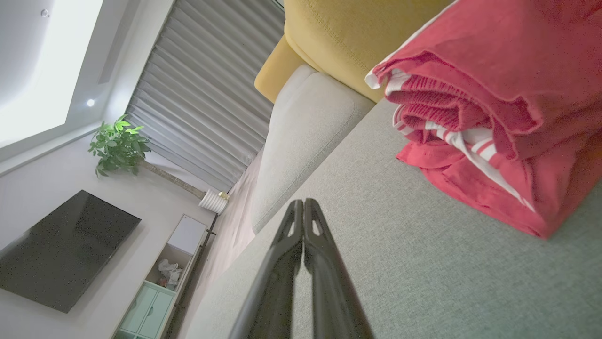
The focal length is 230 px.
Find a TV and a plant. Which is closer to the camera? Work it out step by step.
TV: pixel (61, 249), depth ~ 210.3 cm
Plant: pixel (118, 146), depth ~ 305.2 cm
Compare the depths: 210.3 < 305.2
Closer to the camera: TV
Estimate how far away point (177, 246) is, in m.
2.588
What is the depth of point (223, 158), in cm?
414.1
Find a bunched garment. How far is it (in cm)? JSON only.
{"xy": [499, 118], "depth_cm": 11.7}
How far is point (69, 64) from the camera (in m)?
2.566
